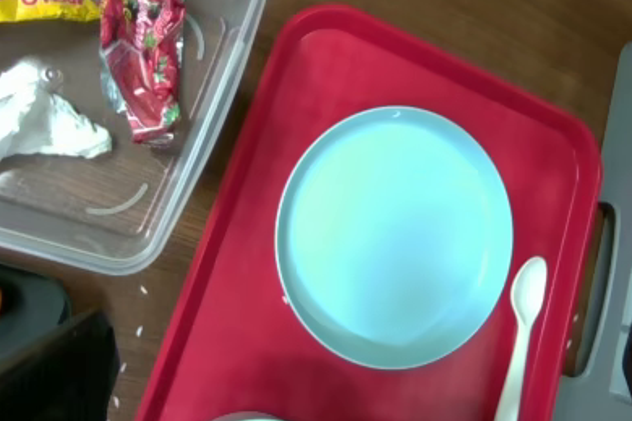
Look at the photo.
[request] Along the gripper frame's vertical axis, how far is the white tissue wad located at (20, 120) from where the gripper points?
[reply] down 4.0 centimetres
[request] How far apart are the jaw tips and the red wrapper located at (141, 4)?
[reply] 30.0 centimetres
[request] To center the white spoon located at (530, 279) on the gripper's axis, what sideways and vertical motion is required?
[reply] right 12.5 centimetres; down 20.5 centimetres
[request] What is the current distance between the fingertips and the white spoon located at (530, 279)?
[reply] 35.6 centimetres
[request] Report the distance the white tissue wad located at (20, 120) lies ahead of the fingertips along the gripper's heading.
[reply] 19.8 centimetres
